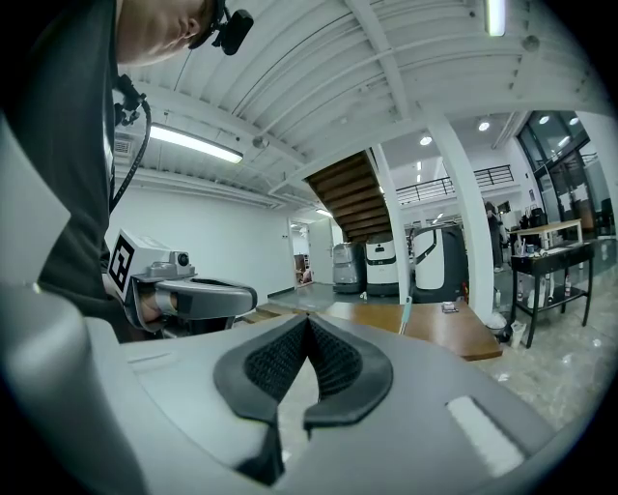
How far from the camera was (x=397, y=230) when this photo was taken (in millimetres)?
1727

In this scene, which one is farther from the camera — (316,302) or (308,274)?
(308,274)

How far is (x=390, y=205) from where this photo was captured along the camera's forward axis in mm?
1793

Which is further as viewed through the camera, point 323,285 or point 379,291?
point 323,285

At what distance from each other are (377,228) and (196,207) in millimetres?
3906

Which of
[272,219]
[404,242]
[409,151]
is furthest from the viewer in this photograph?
[409,151]

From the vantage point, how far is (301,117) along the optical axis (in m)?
1.493

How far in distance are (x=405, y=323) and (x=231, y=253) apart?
2.977 m

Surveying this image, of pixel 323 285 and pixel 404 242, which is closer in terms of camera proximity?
pixel 404 242

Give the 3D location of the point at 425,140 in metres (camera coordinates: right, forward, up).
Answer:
(4.057, 3.694, 3.525)

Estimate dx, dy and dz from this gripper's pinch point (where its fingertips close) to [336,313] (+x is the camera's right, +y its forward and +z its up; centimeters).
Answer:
(20.0, 87.1, -47.0)

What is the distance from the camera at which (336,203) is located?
3.086 metres

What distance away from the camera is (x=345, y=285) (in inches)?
113.79

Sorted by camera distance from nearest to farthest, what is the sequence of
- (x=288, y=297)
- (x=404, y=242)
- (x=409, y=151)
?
(x=404, y=242), (x=288, y=297), (x=409, y=151)

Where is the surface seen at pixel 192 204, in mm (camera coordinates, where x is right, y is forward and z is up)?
(-2173, 2239, 680)

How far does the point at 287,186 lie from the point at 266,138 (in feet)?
5.273

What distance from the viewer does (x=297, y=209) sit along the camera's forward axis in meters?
4.256

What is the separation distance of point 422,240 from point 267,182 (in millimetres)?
2849

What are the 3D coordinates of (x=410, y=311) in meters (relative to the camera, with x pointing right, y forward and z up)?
(0.640, 0.762, -0.448)

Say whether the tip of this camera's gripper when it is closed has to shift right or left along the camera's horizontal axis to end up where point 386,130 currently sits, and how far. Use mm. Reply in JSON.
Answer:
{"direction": "right", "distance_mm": 996}

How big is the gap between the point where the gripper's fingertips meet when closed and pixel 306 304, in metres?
2.724

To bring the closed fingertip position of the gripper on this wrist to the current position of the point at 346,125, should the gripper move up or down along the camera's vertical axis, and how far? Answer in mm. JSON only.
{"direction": "up", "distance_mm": 1634}

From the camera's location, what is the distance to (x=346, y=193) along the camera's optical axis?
9.272ft

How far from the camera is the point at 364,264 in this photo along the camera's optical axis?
298.4 centimetres

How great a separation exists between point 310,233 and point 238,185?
2.545 m

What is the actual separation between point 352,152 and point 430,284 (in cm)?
212.0

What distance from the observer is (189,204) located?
2197mm
